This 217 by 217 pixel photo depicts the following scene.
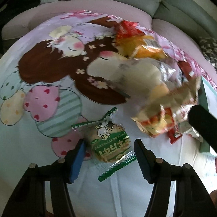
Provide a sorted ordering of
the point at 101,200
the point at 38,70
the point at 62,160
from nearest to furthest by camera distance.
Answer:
1. the point at 62,160
2. the point at 101,200
3. the point at 38,70

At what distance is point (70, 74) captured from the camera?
0.495ft

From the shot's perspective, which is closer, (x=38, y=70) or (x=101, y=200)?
(x=101, y=200)

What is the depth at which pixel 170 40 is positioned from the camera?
12.87 inches

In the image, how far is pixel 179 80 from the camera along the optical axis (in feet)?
0.55

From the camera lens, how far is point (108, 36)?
20.0 cm

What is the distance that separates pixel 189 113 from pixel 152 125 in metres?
0.05

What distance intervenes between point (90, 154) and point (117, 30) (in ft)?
0.84

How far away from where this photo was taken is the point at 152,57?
18.9 cm

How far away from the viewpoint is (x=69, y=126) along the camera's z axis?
0.12 meters

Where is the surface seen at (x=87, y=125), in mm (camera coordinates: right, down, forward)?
(-26, 21, 125)

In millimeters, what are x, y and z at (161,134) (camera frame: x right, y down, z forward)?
(86, 41, 145)

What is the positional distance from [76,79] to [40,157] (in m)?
0.12

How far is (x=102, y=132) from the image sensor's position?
0.367ft

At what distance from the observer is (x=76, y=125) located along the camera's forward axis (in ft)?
0.41

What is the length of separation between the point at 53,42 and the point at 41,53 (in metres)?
0.04
